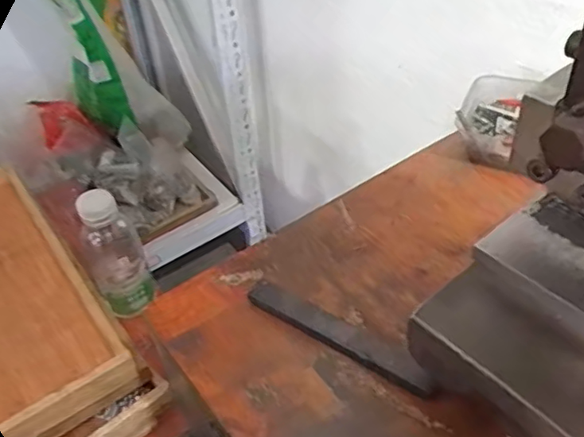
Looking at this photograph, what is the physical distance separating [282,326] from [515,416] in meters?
0.18

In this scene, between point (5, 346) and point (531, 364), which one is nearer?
point (531, 364)

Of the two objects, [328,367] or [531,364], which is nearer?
[531,364]

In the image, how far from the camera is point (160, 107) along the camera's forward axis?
1.26 meters

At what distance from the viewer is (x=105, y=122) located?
1266 millimetres

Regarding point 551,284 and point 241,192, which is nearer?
point 551,284

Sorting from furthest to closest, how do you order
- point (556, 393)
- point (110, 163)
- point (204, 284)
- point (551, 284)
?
point (110, 163) > point (204, 284) > point (551, 284) > point (556, 393)

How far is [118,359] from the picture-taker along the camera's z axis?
53.7 cm

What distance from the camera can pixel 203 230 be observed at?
1.23m

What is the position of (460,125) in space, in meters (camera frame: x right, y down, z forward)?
(0.159, -0.088, 0.550)

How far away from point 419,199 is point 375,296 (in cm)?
11.0

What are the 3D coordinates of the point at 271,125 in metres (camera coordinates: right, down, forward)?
(-0.039, -0.179, 1.116)

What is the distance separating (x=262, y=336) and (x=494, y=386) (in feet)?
0.58

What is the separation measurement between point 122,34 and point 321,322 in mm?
1170

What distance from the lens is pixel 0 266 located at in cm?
66.6

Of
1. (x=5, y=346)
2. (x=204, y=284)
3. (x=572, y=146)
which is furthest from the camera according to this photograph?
(x=5, y=346)

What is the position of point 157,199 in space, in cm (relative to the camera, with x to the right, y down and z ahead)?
(-28.4, -3.9, 122.7)

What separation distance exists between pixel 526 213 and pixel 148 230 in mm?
939

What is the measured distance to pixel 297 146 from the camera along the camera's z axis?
3.680 feet

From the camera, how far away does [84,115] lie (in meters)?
1.31

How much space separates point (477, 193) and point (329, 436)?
26.9cm

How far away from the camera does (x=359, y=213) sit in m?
0.51

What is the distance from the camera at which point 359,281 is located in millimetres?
459
